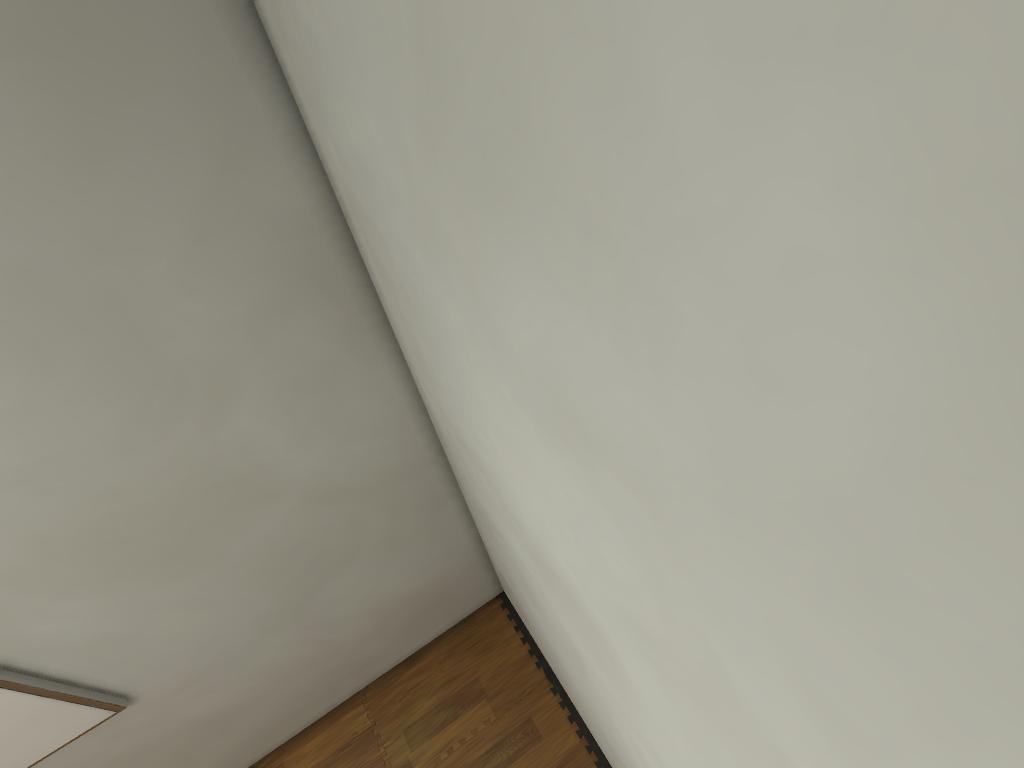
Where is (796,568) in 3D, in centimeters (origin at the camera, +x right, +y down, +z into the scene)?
(10.8, 7.0, 19.3)

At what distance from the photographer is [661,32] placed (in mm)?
128

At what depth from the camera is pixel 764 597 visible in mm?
225

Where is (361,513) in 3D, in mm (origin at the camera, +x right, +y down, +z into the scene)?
(-366, 315, 1232)

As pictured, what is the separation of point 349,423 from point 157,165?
552 millimetres

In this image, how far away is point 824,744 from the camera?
0.804 ft

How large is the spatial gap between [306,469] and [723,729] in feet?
2.91

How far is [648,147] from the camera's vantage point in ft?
0.50

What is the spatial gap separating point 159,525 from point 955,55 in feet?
3.78

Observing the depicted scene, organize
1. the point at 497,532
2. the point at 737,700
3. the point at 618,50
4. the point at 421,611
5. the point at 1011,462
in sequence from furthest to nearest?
the point at 421,611, the point at 497,532, the point at 737,700, the point at 618,50, the point at 1011,462

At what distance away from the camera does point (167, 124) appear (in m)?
0.58

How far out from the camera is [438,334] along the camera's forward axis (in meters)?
0.58

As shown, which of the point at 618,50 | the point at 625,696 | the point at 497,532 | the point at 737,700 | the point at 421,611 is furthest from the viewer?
the point at 421,611

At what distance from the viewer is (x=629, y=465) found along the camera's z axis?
284 mm

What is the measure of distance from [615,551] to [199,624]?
1.18 m

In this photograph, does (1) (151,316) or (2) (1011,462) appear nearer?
(2) (1011,462)

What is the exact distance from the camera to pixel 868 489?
0.14m

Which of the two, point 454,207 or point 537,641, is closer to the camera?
point 454,207

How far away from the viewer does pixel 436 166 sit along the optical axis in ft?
1.04

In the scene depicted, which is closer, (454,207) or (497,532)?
(454,207)

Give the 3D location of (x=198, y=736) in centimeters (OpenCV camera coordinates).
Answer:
(-90.6, 101.9, 146.3)

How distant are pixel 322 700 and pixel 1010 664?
2.09m

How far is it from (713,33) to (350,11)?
0.29 meters
